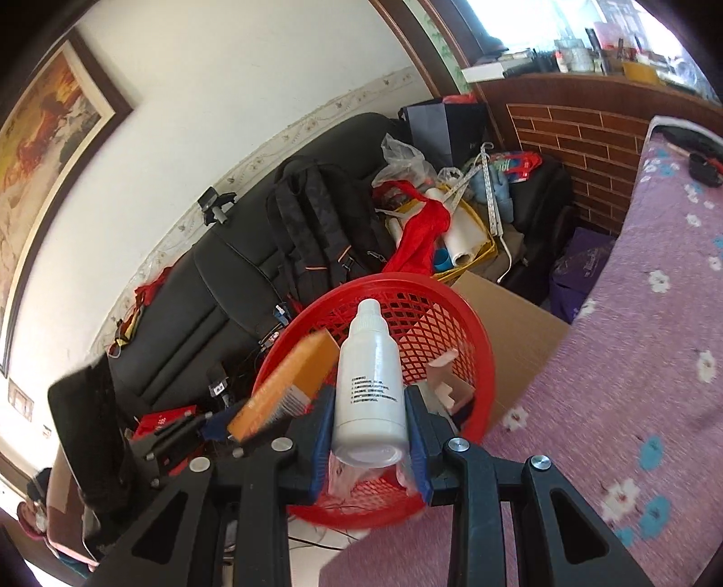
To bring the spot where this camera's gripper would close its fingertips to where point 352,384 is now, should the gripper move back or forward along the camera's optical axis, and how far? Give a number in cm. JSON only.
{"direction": "back", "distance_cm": 2.3}

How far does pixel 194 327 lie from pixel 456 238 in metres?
0.952

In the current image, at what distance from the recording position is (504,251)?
59.9 cm

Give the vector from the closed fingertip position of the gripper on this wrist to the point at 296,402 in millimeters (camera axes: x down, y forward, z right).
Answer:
(19, 48, -47)

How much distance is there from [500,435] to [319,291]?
69.0 cm

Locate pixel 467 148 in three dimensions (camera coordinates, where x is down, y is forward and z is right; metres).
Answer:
(-0.634, 0.841, 0.377)

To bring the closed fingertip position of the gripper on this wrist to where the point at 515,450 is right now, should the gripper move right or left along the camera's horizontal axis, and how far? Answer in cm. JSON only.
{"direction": "right", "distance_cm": 8.8}

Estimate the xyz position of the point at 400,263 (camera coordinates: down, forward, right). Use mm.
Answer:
(-137, 670, 85)

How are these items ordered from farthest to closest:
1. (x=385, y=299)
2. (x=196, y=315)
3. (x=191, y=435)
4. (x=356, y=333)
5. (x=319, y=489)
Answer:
(x=196, y=315) → (x=385, y=299) → (x=191, y=435) → (x=356, y=333) → (x=319, y=489)

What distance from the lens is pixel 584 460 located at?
4.17 inches

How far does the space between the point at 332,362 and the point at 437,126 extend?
945mm

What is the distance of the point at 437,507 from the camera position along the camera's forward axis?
0.451ft

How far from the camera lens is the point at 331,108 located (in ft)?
3.254

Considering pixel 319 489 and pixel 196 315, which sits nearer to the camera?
pixel 319 489

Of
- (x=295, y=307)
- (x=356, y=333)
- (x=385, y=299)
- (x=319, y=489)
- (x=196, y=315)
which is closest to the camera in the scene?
(x=319, y=489)

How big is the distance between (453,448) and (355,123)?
1.156 metres

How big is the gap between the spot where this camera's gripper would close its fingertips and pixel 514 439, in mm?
97

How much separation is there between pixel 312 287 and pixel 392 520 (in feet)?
2.365

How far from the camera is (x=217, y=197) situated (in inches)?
34.66

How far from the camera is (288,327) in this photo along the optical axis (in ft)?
0.870

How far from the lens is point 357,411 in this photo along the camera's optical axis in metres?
0.095

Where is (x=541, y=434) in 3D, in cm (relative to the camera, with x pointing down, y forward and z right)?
(6.9, 13.2, 10.5)

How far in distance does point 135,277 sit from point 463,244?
133.1cm

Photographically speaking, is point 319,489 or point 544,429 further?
point 544,429

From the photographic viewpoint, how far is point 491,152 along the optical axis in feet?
2.756

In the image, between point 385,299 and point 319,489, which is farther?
point 385,299

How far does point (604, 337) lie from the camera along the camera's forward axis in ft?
0.457
